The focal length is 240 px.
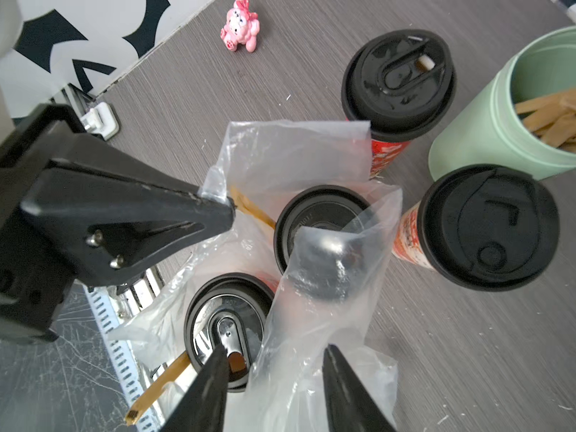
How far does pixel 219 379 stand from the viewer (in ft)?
0.251

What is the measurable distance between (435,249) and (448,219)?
0.024 m

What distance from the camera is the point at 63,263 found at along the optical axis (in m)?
0.113

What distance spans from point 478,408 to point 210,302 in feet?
1.180

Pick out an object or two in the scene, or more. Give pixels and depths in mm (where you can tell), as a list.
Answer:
- red-and-cream cup (490,228): 170 mm
- standing bag (295,157)
- red cup (397,81): 195 mm
- worktop (490,354): 316 mm
- green cup (478,138): 242 mm

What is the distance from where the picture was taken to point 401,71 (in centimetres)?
19.6

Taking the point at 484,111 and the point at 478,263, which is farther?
the point at 484,111

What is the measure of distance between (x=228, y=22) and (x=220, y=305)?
427mm

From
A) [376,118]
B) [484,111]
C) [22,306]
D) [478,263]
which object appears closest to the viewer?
[22,306]

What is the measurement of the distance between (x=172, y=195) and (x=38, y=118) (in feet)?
0.260

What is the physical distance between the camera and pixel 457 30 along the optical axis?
1.224 feet

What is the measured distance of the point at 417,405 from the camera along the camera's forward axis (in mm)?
320

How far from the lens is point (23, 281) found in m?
0.091

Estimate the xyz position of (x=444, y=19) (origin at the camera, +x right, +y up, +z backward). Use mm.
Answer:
(237, 278, -378)

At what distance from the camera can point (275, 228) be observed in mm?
175

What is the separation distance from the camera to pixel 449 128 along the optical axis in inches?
11.59

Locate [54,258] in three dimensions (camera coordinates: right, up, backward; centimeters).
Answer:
(-10.7, -1.8, -10.7)

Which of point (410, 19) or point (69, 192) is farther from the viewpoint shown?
point (410, 19)
